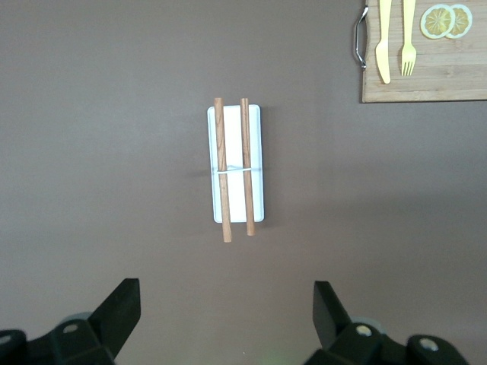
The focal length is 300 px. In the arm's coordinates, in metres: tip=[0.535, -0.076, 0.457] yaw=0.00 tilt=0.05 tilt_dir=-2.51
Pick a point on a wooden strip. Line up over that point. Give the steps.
Wooden strip: at (218, 102)
Going straight down, the gripper lands at: (247, 197)
Error right in the image ≈ -0.042 m
Error up in the image ≈ 0.160 m
Image right, in the arm's axes = (cos(yaw), sin(yaw)) = (cos(0.00), sin(0.00)) = (1.000, 0.000)
Image up, in the arm's axes = (-sin(yaw), cos(yaw)) = (0.000, 1.000)
Move = error right × image right + error up × image up = -0.042 × (1.000, 0.000) + 0.160 × (0.000, 1.000) = (-0.042, 0.160) m
Goal = tip + move = (0.535, -0.076) + (-0.042, 0.160) = (0.493, 0.084) m
Length of the move = √((-0.042)² + 0.160²) = 0.165 m
Lined up before the move (within 0.02 m)? 0.165 ≥ 0.02, so no
